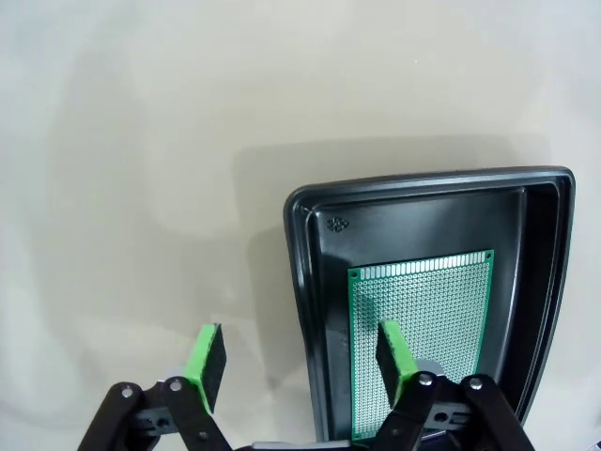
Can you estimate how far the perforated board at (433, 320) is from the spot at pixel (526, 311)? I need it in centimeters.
About 5.8 centimeters, straight-line.
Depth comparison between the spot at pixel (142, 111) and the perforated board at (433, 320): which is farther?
The perforated board at (433, 320) is farther.
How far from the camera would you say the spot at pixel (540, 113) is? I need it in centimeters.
Roughly 14.3 centimeters.
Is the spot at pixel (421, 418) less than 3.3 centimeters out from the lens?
no
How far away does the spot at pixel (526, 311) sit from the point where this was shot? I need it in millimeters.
159 millimeters or so.
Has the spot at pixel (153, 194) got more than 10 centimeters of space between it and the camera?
yes
